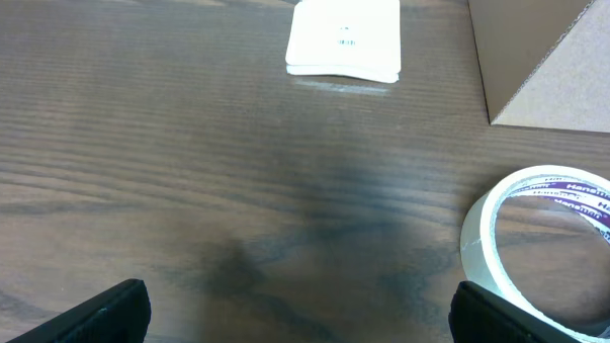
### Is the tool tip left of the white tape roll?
Yes

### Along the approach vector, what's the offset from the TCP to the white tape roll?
3.3 inches

